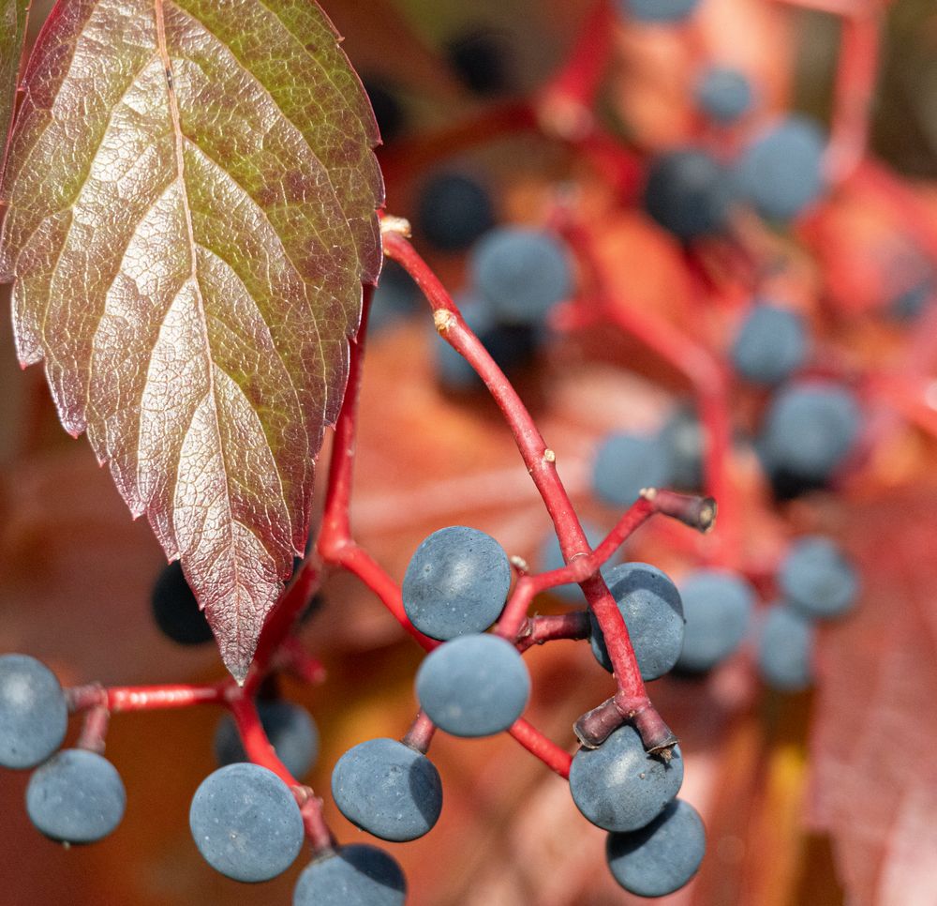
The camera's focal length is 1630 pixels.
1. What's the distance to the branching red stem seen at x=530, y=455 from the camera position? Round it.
9 cm.
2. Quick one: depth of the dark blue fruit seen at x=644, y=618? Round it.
9 cm.
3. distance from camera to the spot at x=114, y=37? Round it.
10 cm.
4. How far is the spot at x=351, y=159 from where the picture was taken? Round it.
10 cm.
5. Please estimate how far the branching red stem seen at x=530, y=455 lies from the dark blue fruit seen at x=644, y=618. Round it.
1 cm.
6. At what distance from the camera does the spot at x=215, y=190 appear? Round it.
10 cm.
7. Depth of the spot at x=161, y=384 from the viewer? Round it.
10 cm.
